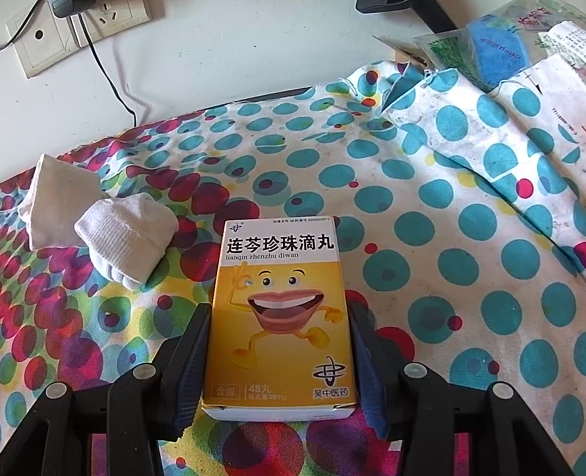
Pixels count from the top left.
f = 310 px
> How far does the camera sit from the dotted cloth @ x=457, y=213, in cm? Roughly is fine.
About 17 cm
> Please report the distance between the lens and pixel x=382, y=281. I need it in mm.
About 150 mm
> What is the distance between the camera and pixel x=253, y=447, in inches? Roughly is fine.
About 4 in
